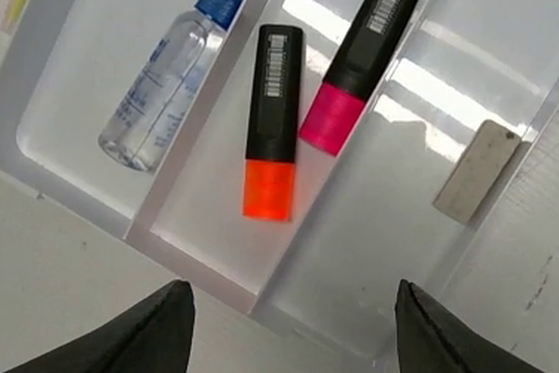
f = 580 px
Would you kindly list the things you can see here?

Two highlighters, a clear bottle, a greyish block, a divided tray and gripper fingers.

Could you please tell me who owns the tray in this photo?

I'm afraid the photo can't tell me who owns the tray.

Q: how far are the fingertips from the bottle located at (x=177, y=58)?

200 mm.

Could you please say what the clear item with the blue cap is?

It is a small transparent bottle with blue print on it.

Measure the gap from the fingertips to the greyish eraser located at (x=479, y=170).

189 mm.

